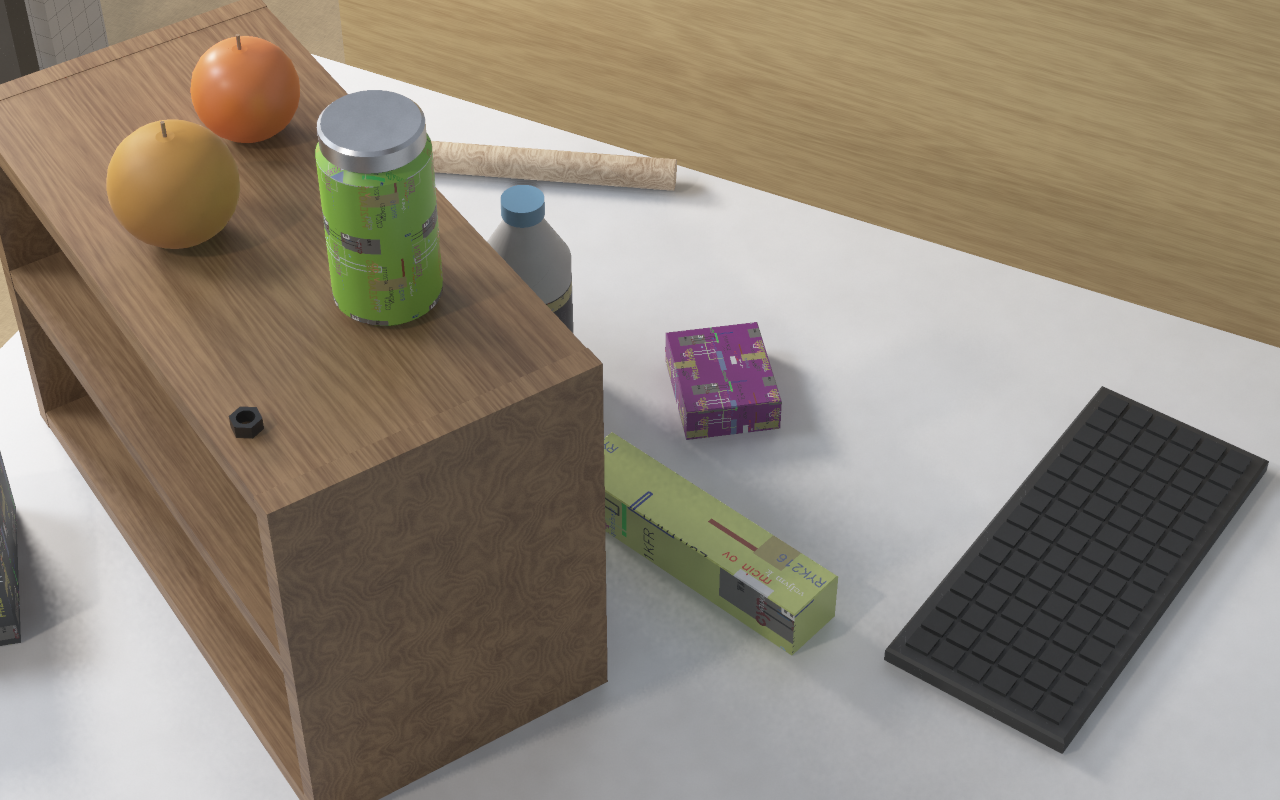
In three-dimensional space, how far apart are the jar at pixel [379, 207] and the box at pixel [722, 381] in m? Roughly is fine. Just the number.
0.5
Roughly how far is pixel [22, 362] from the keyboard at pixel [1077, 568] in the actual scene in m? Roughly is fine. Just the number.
0.8
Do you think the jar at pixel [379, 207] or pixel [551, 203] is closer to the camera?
jar at pixel [379, 207]
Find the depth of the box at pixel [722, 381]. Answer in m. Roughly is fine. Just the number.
1.6
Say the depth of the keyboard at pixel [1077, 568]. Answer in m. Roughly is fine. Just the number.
1.5
